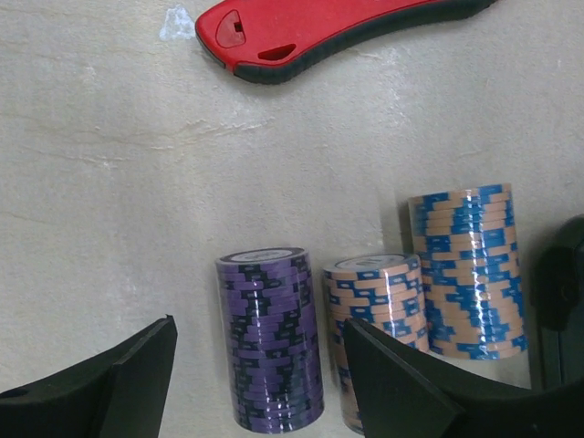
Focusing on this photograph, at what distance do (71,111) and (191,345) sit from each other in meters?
0.124

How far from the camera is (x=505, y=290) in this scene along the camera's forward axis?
0.155m

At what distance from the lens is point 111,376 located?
0.263 feet

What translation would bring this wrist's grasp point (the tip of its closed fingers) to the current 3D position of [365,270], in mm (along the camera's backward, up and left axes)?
(-10, 18, -40)

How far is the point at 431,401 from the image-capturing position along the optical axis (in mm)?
73

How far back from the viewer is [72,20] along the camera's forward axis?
0.580 feet

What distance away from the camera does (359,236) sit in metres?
0.190

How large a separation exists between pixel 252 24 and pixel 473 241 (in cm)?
12.3

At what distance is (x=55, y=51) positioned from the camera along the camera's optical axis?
0.581ft

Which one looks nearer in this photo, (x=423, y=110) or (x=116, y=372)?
(x=116, y=372)

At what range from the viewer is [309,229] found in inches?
7.40

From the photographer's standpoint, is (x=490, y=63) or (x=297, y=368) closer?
(x=297, y=368)

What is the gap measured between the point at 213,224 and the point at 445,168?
0.112 m

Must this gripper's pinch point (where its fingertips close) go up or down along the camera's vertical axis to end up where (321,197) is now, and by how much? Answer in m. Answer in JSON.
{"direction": "up", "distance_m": 0.048}

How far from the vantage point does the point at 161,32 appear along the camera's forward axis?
0.590 feet

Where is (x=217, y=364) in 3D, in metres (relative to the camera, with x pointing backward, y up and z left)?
(-0.188, -0.070, 0.036)

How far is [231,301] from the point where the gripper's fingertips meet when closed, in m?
0.016

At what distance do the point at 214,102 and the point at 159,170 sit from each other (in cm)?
4.1

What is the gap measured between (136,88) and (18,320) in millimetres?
125

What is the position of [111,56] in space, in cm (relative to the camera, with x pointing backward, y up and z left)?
(-17.9, 7.6, 8.4)

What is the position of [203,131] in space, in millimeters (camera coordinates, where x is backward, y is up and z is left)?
(-183, 41, 42)

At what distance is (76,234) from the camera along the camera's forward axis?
0.594 ft

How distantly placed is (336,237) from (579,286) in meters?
0.097

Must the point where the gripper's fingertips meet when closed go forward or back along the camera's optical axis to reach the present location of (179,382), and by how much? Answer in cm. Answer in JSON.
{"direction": "forward", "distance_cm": 4.2}

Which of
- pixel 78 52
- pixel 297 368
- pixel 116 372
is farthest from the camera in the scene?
pixel 78 52

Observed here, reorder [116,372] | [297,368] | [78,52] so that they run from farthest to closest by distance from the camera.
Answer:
1. [78,52]
2. [297,368]
3. [116,372]
